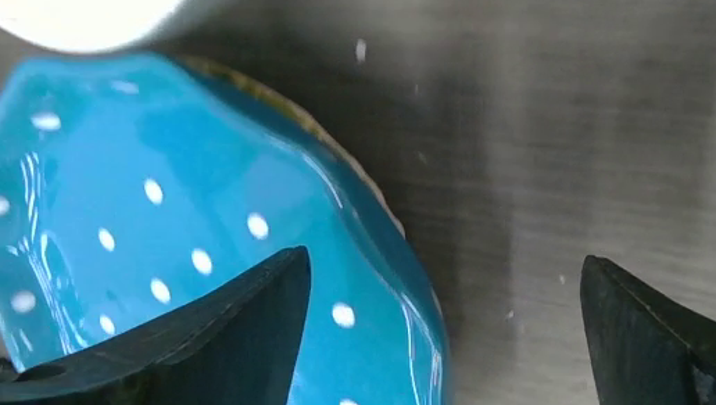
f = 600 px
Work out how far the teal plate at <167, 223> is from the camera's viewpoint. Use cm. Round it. 21 centimetres
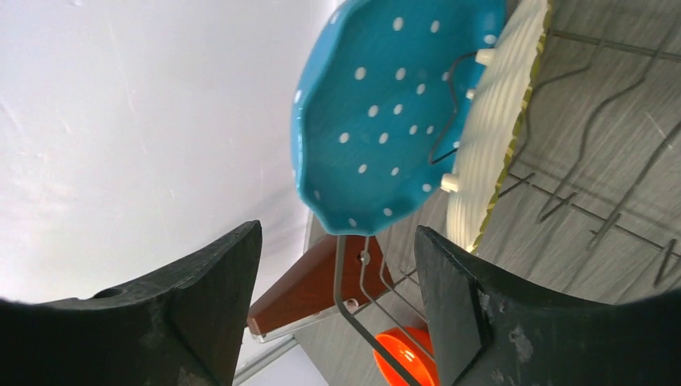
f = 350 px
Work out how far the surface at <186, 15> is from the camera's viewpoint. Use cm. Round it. 33 centimetres
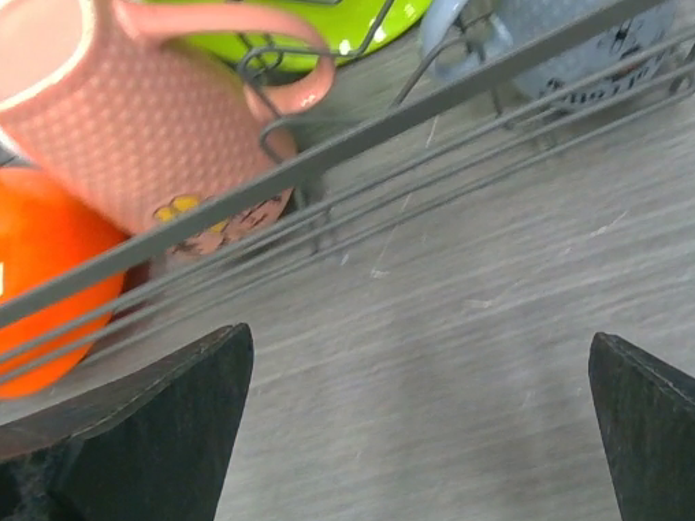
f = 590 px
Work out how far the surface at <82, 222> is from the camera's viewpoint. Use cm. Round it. 29 centimetres
